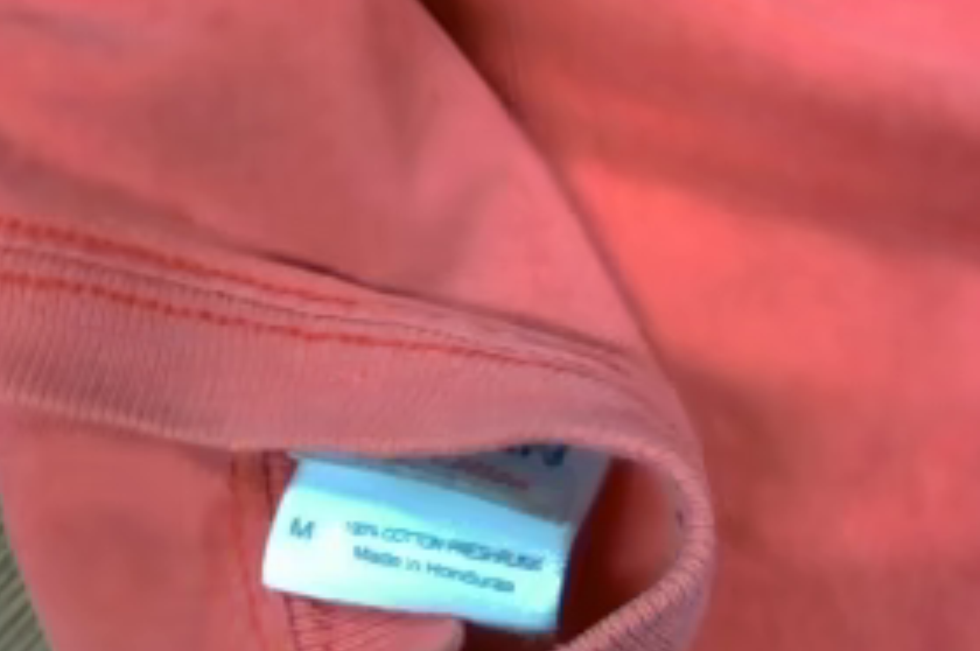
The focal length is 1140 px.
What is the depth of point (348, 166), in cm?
13.5
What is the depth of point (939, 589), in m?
0.127
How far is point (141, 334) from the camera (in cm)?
13.3
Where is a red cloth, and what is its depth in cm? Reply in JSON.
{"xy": [859, 138], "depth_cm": 13.7}
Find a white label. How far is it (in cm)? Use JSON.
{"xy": [407, 533], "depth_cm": 12.5}
